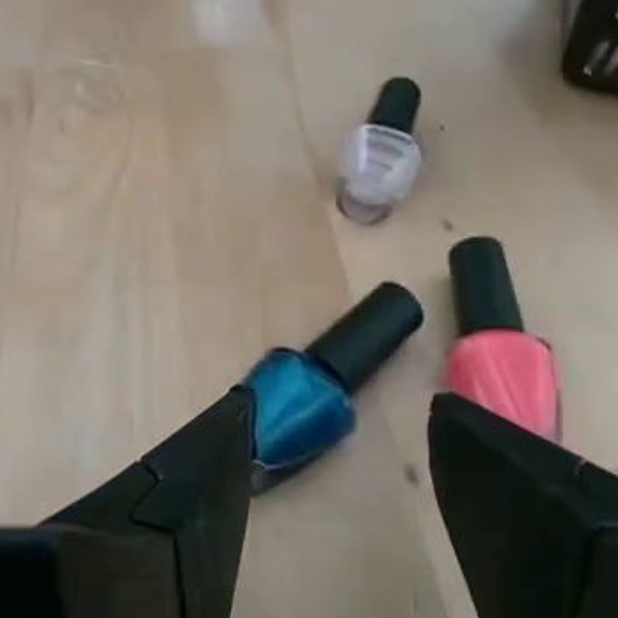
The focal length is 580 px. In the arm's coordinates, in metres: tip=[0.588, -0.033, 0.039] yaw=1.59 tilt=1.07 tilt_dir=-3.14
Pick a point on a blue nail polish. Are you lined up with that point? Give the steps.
Blue nail polish: pixel (301, 398)
Spot straight below the gripper: (329, 458)
Offset right in the picture ≈ -0.007 m
Offset up in the picture ≈ 0.009 m
Picture right, in the arm's axes = (cos(yaw), sin(yaw)) = (cos(1.59), sin(1.59)) = (-0.019, 1.000)
Picture up, in the arm's axes = (-sin(yaw), cos(yaw)) = (-1.000, -0.019)
Move = offset right × picture right + offset up × picture up = -0.007 × (-0.019, 1.000) + 0.009 × (-1.000, -0.019) = (-0.009, -0.007) m
Goal = tip + move = (0.588, -0.033) + (-0.009, -0.007) = (0.579, -0.040) m
Length of the move = √((-0.009)² + (-0.007)²) = 0.011 m
Lined up (within 0.02 m)? 0.011 < 0.02, so yes
